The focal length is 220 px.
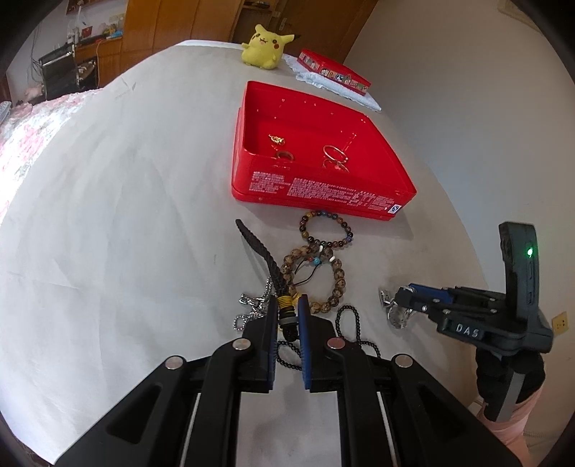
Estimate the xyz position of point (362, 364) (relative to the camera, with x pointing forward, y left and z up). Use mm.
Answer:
(67, -27, -43)

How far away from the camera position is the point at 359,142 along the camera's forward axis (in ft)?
1.33

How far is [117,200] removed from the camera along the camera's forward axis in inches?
7.41

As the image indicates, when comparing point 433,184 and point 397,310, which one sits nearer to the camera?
point 397,310

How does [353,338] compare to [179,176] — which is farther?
[179,176]

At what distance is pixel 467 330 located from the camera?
0.380 feet

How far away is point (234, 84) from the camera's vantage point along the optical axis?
1.358 ft

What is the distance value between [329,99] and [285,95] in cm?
30.9

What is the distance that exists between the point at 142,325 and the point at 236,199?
165 millimetres

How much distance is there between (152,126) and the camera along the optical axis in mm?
262

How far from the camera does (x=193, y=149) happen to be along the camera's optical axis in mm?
262

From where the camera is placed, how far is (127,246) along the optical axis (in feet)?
0.56

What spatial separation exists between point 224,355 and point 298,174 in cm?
19.1

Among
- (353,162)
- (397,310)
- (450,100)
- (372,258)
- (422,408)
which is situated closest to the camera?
(422,408)

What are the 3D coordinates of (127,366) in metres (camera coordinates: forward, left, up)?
(0.122, 0.128, -0.098)

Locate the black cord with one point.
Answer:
[276, 274]

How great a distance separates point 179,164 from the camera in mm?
241

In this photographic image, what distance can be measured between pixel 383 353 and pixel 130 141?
0.43 meters

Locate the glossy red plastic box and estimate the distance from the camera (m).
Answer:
[323, 190], 0.247 m
